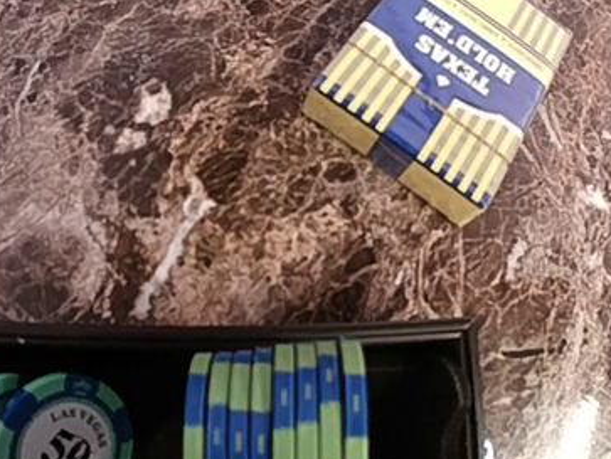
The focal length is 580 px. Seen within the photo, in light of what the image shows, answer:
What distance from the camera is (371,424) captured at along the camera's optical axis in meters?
0.155

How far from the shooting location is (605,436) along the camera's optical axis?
0.578 ft

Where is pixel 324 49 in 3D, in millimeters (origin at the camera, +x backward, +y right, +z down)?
(-199, 7, -64)

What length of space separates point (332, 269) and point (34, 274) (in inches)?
3.54

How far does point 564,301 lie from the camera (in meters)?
0.188

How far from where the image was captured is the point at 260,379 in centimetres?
8.7

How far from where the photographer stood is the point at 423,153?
0.171 metres

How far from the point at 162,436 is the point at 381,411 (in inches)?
2.32

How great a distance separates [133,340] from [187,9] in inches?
4.88

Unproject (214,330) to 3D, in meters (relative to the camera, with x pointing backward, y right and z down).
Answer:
(-0.132, -0.021, 0.024)

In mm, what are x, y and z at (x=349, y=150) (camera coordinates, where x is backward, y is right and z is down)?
(-189, 14, -26)

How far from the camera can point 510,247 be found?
190 mm

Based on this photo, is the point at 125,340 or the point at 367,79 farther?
the point at 367,79

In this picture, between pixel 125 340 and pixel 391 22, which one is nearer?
pixel 125 340

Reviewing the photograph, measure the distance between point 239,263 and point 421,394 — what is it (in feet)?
0.215

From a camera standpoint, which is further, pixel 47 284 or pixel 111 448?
pixel 47 284

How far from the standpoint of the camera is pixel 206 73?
0.615 feet

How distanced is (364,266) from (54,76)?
0.120 m

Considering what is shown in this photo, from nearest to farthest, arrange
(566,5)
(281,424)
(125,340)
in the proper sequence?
(281,424), (125,340), (566,5)

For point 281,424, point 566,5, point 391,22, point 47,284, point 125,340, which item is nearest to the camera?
point 281,424

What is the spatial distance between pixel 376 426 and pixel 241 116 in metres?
0.105

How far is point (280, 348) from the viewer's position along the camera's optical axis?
0.306 feet

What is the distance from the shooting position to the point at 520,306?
0.604 feet
